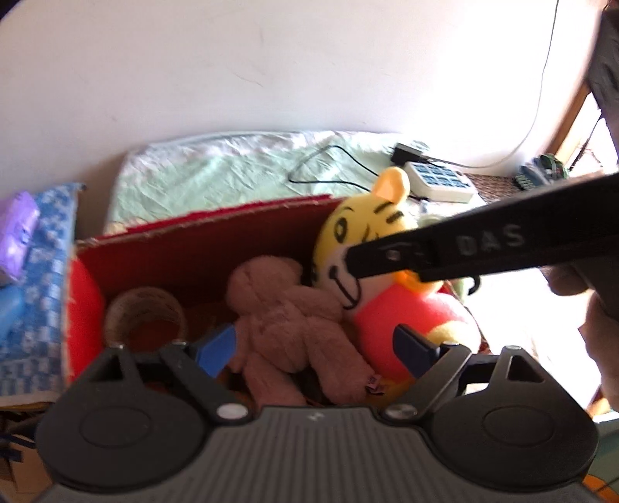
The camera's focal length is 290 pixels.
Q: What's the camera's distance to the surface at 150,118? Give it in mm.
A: 440 millimetres
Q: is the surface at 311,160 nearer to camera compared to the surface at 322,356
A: Nope
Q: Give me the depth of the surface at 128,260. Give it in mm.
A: 200 millimetres
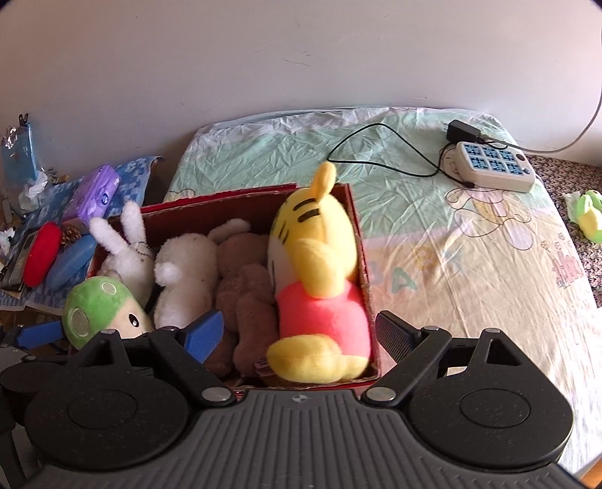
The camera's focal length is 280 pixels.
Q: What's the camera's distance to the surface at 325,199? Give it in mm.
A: 211 millimetres
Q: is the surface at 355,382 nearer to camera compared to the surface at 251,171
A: Yep
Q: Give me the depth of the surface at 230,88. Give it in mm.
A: 531 millimetres
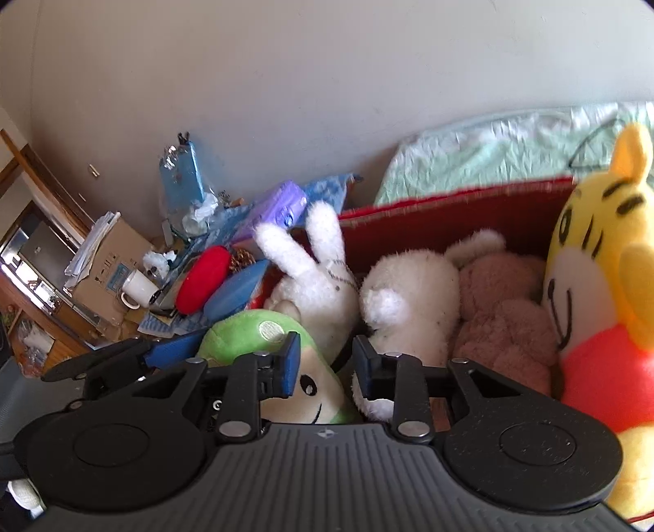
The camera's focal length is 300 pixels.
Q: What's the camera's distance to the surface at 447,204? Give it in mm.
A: 189 millimetres
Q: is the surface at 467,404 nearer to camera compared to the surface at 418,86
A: Yep
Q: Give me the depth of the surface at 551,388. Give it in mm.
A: 113 millimetres
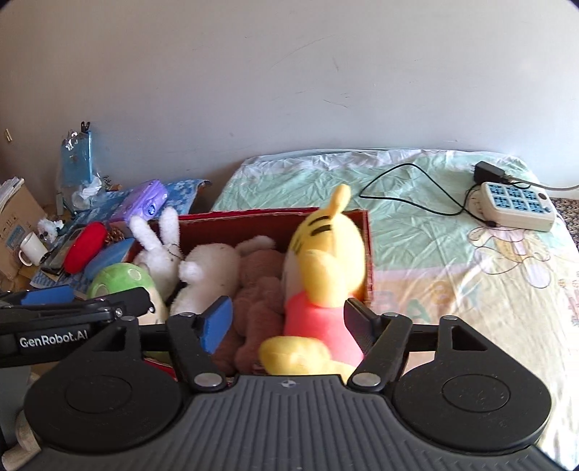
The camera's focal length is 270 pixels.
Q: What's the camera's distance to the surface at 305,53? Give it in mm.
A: 479 millimetres
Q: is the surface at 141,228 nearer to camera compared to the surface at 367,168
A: Yep
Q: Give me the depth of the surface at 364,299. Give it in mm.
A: 201 millimetres
